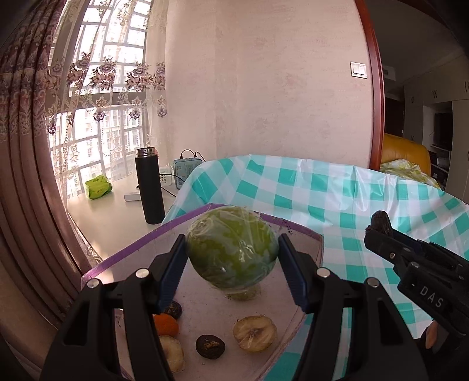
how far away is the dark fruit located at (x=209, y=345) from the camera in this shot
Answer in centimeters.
Its depth is about 17.9 cm.
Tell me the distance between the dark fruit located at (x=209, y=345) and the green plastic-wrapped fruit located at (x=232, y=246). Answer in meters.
0.202 m
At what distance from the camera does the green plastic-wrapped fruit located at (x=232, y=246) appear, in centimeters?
Roughly 9.4 cm from the viewpoint.
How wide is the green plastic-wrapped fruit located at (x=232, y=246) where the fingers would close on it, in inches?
Best guess: 2.0 in.
